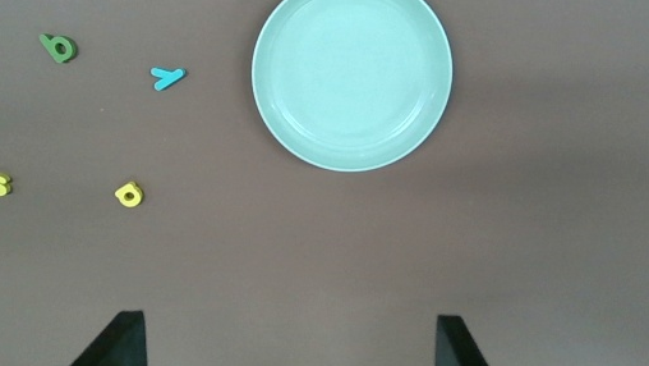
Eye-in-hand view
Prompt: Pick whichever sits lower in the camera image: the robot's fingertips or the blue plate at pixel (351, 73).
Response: The robot's fingertips are lower in the camera image.

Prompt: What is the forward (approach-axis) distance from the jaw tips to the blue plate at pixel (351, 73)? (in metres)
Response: I'd say 0.359 metres.

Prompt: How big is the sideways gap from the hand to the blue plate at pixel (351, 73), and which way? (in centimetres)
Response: Should be 3.9 centimetres right.

